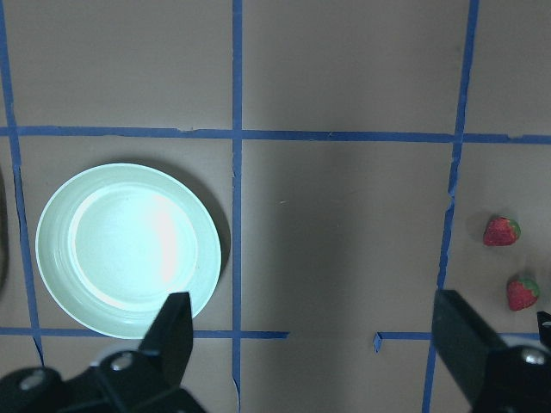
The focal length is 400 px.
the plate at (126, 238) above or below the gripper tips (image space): Above.
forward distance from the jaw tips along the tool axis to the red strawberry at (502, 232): 27.1 centimetres.
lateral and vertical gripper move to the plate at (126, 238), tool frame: Left by 19.0 centimetres, down by 5.8 centimetres.
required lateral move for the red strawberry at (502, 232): Right.
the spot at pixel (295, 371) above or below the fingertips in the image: Below.
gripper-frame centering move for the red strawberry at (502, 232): Right by 21.7 centimetres, down by 4.7 centimetres.
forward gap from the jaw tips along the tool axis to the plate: 27.6 centimetres.
